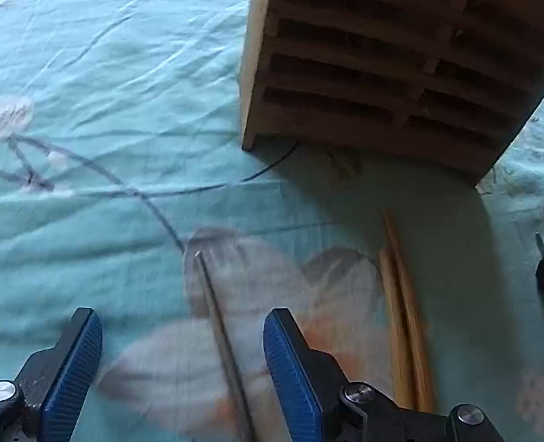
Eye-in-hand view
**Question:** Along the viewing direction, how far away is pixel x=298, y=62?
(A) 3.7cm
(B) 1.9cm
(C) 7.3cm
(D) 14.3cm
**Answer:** D

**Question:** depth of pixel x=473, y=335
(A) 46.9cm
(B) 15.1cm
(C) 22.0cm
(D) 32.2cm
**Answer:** B

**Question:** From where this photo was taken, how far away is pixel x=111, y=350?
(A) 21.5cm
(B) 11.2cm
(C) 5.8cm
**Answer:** B

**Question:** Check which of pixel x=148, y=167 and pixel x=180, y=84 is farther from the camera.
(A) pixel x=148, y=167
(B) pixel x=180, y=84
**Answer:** B

